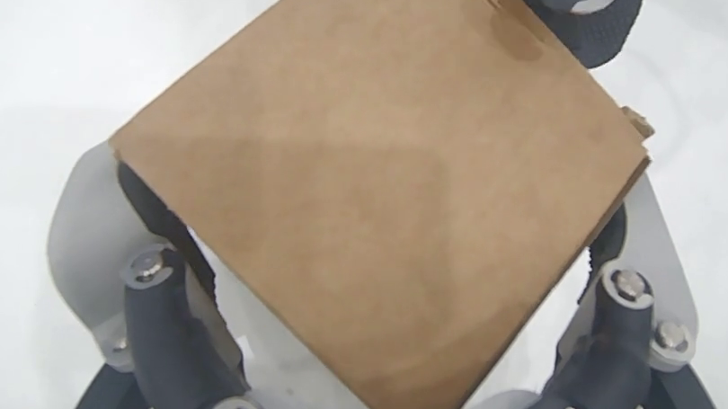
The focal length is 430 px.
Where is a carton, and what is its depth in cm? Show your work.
Location: (378, 169)
Edge pixels: (261, 14), (544, 298)
Apparent size = sqrt((544 - 261)^2 + (298 - 14)^2) = 401 px
Physical size ≈ 8.7 cm
Depth = focal length * physical size / apparent size = 430 * 8.7 / 401 = 9.3 cm
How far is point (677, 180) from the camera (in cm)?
19.5
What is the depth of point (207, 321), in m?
0.076
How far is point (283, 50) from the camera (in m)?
0.089
